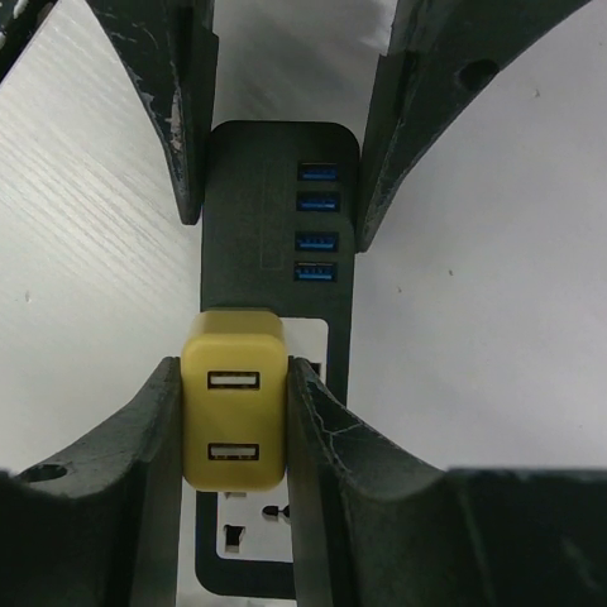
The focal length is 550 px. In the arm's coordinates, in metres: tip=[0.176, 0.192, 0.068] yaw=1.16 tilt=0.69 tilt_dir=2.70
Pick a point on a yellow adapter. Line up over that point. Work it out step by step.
Yellow adapter: pixel (234, 357)
Spot straight below the gripper: (235, 367)
Offset right in the picture ≈ -0.001 m
Offset up in the picture ≈ 0.008 m
Picture right, in the arm's axes = (cos(yaw), sin(yaw)) = (cos(1.16), sin(1.16)) = (0.399, 0.917)
Picture up, in the arm's axes = (-sin(yaw), cos(yaw)) = (-0.917, 0.399)
Move = offset right · picture right + offset up · picture up = -0.001 · (0.399, 0.917) + 0.008 · (-0.917, 0.399) = (-0.008, 0.002) m
New position = tip + move = (0.176, 0.192) + (-0.008, 0.002) = (0.168, 0.194) m
Distance to move = √((-0.008)² + 0.002²) = 0.008 m
Lined up to begin with (within 0.02 m)? 0.008 < 0.02, so yes
